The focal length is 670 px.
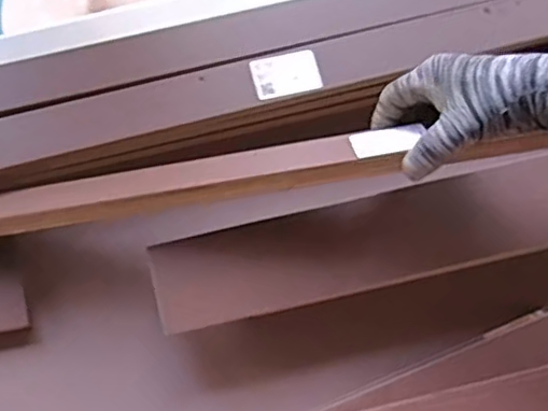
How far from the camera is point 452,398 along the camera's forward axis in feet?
1.844

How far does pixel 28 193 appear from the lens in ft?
1.940

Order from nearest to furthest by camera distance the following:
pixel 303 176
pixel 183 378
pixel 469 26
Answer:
pixel 303 176
pixel 183 378
pixel 469 26

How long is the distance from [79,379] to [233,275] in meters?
0.180

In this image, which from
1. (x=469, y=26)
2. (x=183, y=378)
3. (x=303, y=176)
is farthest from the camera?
(x=469, y=26)

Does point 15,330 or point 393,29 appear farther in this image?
point 393,29

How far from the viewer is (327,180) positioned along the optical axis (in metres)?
0.562

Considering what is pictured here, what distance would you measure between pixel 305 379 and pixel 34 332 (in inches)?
10.03

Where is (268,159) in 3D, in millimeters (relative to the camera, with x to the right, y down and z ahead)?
(-6, -40, 585)

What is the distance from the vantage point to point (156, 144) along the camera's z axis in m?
0.620

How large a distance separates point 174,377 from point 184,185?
0.182m

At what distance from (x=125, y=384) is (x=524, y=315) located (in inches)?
14.69

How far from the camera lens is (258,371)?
62.4 centimetres

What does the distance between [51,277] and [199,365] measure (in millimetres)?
160

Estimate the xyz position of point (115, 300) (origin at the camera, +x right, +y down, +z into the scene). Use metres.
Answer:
(-0.147, 0.089, 0.607)

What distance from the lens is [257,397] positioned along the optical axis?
0.618m

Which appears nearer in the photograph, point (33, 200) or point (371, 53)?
point (33, 200)

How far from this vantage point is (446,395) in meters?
0.562

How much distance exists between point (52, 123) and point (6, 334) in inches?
8.00

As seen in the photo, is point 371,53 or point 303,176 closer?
point 303,176

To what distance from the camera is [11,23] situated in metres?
1.425

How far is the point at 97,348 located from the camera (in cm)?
61.1

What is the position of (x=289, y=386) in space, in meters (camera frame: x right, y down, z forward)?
(0.012, 0.168, 0.625)
